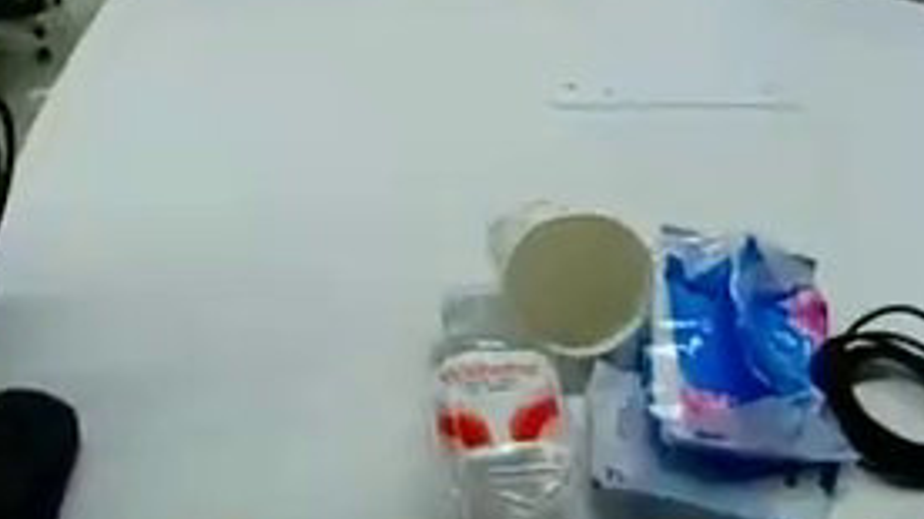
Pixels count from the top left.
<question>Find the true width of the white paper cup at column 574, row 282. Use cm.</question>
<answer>7.1</answer>
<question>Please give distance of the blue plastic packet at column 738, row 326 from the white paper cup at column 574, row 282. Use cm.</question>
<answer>8.6</answer>
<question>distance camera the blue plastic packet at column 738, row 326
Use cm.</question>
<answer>33.8</answer>
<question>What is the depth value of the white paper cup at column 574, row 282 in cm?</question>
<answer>31.7</answer>
